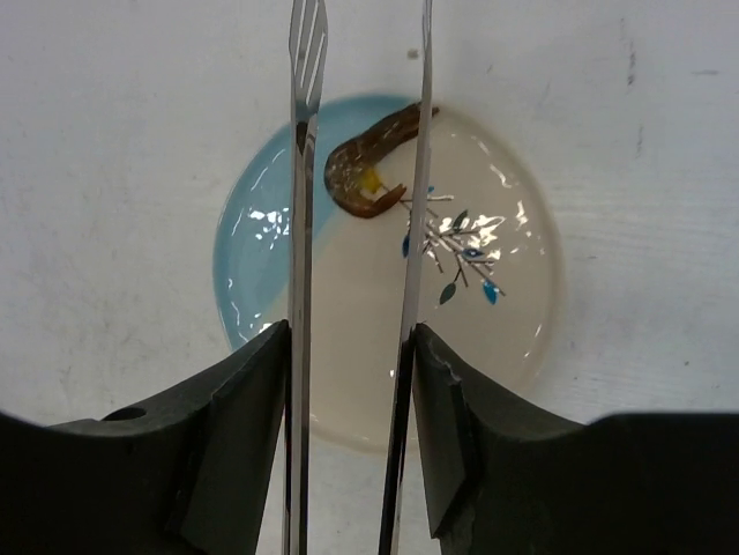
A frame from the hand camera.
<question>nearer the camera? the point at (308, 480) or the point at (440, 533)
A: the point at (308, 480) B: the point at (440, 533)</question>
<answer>B</answer>
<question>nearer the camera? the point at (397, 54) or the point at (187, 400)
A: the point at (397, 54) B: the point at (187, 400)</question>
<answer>B</answer>
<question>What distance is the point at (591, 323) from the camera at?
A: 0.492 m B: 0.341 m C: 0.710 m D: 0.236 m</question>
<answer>D</answer>
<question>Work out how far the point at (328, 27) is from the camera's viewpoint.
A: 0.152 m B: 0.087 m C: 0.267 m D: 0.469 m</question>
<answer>C</answer>
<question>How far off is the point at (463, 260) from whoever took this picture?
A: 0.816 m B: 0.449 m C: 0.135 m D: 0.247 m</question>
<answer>D</answer>
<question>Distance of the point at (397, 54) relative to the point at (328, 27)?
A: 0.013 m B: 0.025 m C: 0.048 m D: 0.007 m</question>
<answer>C</answer>
